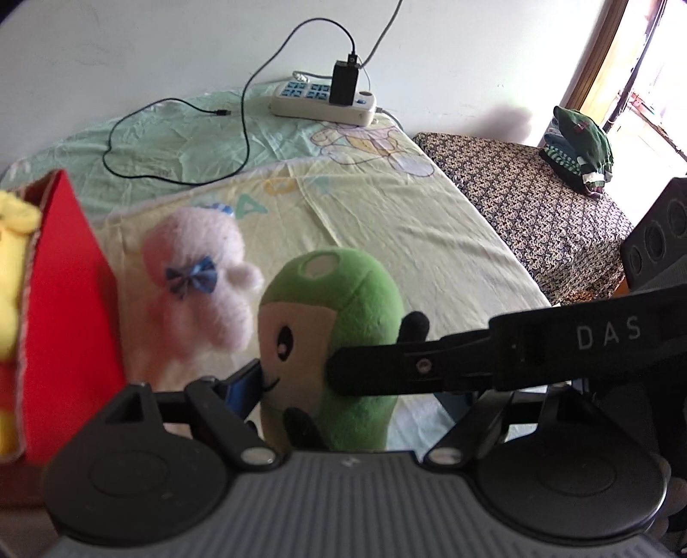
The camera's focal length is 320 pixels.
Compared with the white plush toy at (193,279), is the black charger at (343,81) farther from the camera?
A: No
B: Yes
B
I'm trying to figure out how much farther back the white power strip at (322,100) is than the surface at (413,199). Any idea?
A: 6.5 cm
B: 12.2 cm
A
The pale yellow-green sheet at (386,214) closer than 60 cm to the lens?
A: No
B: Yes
B
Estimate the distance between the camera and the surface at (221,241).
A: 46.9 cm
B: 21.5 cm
B
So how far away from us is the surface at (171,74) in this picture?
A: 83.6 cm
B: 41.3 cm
B
